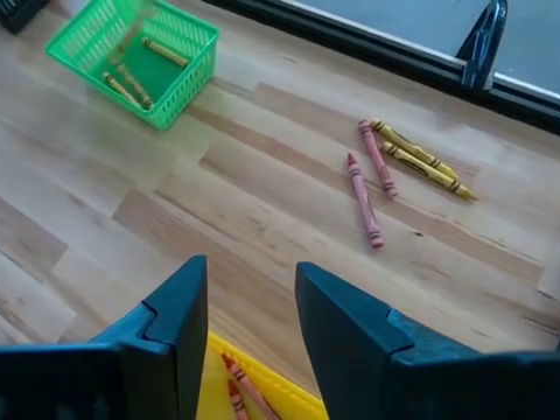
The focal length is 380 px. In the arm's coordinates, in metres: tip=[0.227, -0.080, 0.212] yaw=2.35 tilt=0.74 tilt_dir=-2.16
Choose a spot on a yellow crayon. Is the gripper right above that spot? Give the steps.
Yellow crayon: at (390, 149)
Spot straight below the gripper: (287, 325)
Error right in the picture ≈ 0.103 m
Error up in the picture ≈ 0.155 m
Picture right, in the arm's axes = (cos(yaw), sin(yaw)) = (cos(2.35), sin(2.35)) = (-0.703, 0.711)
Picture up, in the arm's axes = (-sin(yaw), cos(yaw)) = (-0.711, -0.703)
Move = error right * picture right + error up * picture up = 0.103 * (-0.703, 0.711) + 0.155 * (-0.711, -0.703) = (-0.183, -0.036) m
Goal = tip + move = (0.227, -0.080) + (-0.183, -0.036) = (0.044, -0.116) m
Length of the move = sqrt((-0.183)^2 + (-0.036)^2) = 0.187 m
Lined up (within 0.02 m)? 0.187 >= 0.02, so no
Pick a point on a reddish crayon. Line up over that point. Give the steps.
Reddish crayon: at (366, 211)
Spot straight below the gripper: (287, 325)
Error right in the picture ≈ 0.075 m
Error up in the picture ≈ 0.096 m
Picture right, in the arm's axes = (cos(yaw), sin(yaw)) = (cos(2.35), sin(2.35)) = (-0.703, 0.711)
Picture up, in the arm's axes = (-sin(yaw), cos(yaw)) = (-0.711, -0.703)
Move = error right * picture right + error up * picture up = 0.075 * (-0.703, 0.711) + 0.096 * (-0.711, -0.703) = (-0.121, -0.014) m
Goal = tip + move = (0.227, -0.080) + (-0.121, -0.014) = (0.106, -0.094) m
Length of the move = sqrt((-0.121)^2 + (-0.014)^2) = 0.122 m
Lined up before the move (within 0.02 m)? 0.122 >= 0.02, so no
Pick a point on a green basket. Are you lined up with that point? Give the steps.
Green basket: at (82, 46)
Spot straight below the gripper: (287, 325)
Error right in the picture ≈ -0.204 m
Error up in the picture ≈ 0.290 m
Picture right, in the arm's axes = (cos(yaw), sin(yaw)) = (cos(2.35), sin(2.35)) = (-0.703, 0.711)
Picture up, in the arm's axes = (-sin(yaw), cos(yaw)) = (-0.711, -0.703)
Move = error right * picture right + error up * picture up = -0.204 * (-0.703, 0.711) + 0.290 * (-0.711, -0.703) = (-0.063, -0.349) m
Goal = tip + move = (0.227, -0.080) + (-0.063, -0.349) = (0.164, -0.429) m
Length of the move = sqrt((-0.063)^2 + (-0.349)^2) = 0.355 m
Lined up (within 0.02 m)? 0.355 >= 0.02, so no
